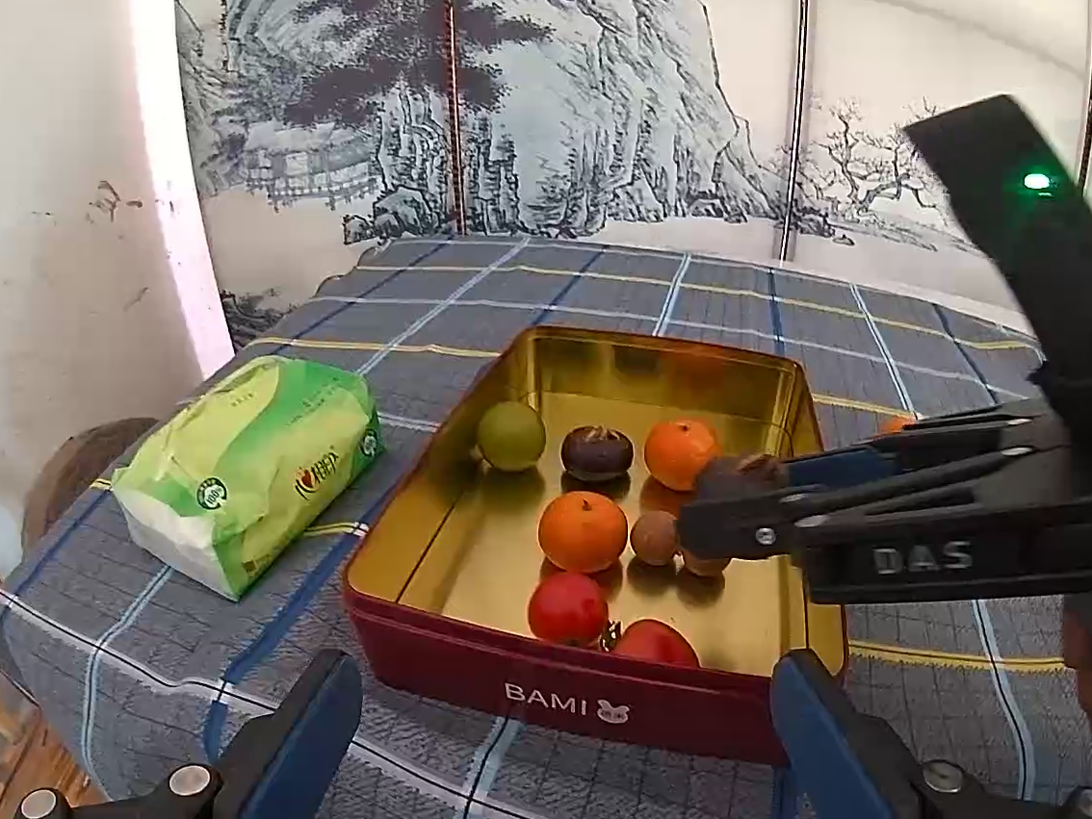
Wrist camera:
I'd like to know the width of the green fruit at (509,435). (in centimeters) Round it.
~4 cm
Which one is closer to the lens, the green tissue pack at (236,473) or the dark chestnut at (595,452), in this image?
The green tissue pack
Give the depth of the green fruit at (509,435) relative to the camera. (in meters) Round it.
~0.31 m
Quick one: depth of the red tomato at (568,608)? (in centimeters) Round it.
~22 cm
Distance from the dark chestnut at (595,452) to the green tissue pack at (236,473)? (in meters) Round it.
~0.18 m
